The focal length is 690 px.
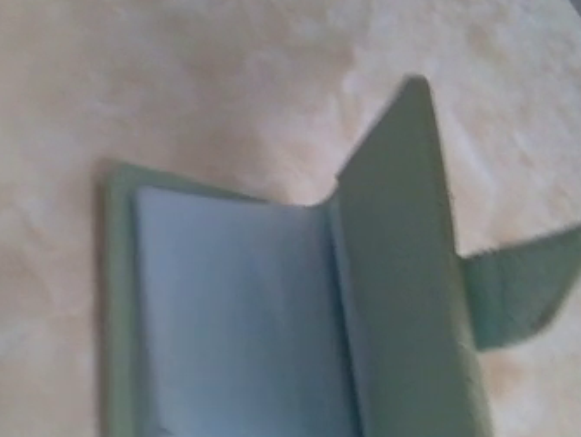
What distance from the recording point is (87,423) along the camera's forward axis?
0.16 m

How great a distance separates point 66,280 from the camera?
173mm

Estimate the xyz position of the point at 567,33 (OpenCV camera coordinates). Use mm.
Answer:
(185, -124, 503)

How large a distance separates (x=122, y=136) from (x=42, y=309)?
64 mm

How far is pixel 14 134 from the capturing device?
180mm

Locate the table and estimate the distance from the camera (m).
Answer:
(160, 13), 0.239 m

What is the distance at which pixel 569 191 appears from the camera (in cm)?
40.0

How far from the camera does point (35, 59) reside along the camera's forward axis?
19.5 cm

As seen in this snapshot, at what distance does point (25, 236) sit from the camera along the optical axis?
0.17 meters

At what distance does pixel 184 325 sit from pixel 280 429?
0.126ft

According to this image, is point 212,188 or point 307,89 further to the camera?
point 307,89

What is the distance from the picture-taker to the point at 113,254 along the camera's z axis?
7.29 inches

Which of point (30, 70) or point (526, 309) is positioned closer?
point (526, 309)

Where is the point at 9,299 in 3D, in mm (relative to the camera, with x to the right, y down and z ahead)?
(-69, 20, 160)

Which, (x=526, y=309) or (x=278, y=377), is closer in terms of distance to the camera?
(x=526, y=309)

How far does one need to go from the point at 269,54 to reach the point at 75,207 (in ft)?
0.39

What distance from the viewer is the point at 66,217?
18.1cm

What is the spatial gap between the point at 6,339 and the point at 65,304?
0.02 metres
